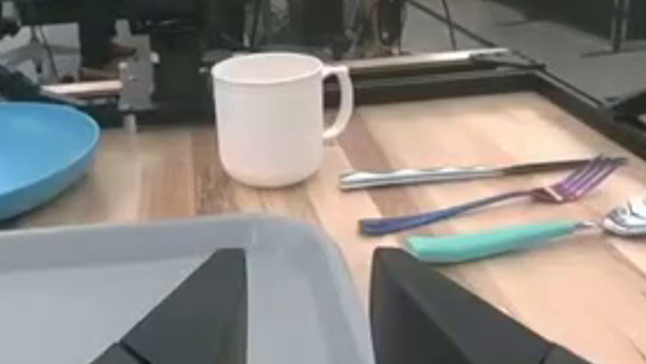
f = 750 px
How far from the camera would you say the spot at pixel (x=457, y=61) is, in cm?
Roughly 87.0 cm.
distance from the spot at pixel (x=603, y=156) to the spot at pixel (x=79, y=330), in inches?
Straight line: 17.1 in.
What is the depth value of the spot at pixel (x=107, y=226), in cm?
Looks like 48.6 cm.
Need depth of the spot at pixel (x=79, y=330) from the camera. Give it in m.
The depth is 0.418 m.
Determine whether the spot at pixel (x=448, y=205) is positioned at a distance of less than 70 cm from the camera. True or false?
true
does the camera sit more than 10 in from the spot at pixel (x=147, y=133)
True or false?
true
